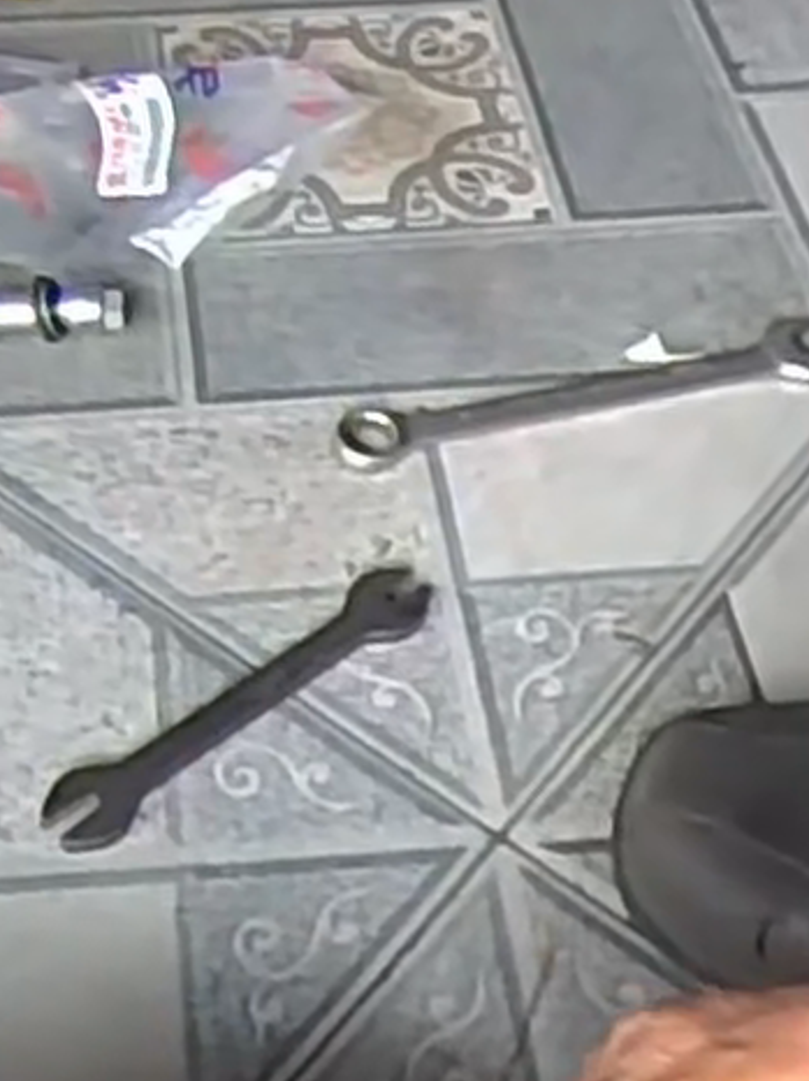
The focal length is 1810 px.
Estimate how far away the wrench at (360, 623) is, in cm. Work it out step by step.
Edge pixels: (60, 827), (427, 582)
Actual size across the line of sight ≈ 13.8 cm
Apparent size = sqrt((427 - 60)^2 + (827 - 582)^2) = 441 px
Depth = focal length * actual size / apparent size = 1810 * 13.8 / 441 = 56.6 cm
